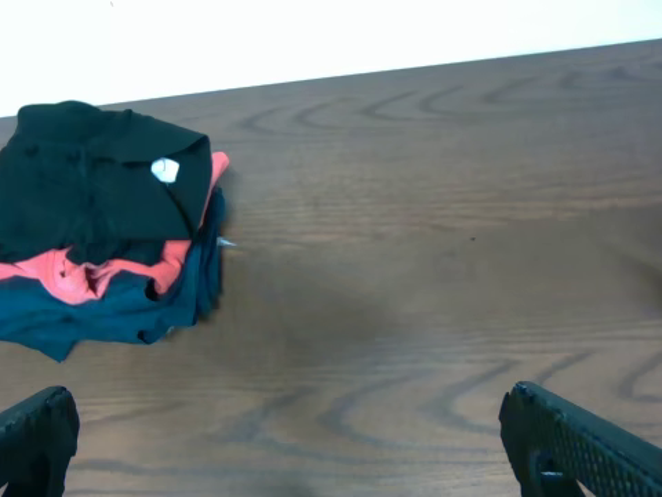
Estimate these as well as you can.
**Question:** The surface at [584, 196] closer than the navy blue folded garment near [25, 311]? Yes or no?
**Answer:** No

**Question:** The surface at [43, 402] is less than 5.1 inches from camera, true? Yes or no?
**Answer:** Yes

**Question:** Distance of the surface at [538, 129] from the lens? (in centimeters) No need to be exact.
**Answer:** Roughly 70 centimeters

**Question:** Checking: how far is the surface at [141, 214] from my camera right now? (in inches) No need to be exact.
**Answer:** Roughly 16 inches

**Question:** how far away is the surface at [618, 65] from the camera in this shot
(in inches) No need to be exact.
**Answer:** Roughly 31 inches

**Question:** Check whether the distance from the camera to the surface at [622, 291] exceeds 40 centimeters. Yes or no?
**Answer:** Yes

